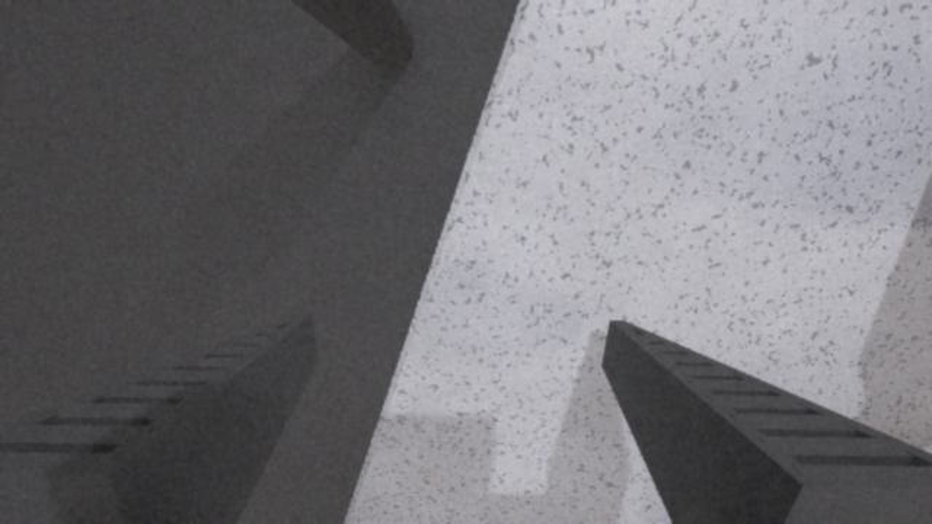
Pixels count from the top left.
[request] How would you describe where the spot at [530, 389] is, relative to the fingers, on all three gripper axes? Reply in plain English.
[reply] The arm brings its fingertips to the spot at [530, 389] by translating the gripper 2.6 cm right, 2.7 cm down and 0.9 cm forward.
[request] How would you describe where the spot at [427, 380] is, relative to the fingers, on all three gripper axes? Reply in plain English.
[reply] The arm brings its fingertips to the spot at [427, 380] by translating the gripper 1.3 cm left, 2.4 cm down and 1.0 cm forward.
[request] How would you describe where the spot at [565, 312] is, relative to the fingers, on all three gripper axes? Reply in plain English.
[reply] The arm brings its fingertips to the spot at [565, 312] by translating the gripper 3.6 cm right, 0.5 cm up and 1.0 cm forward.
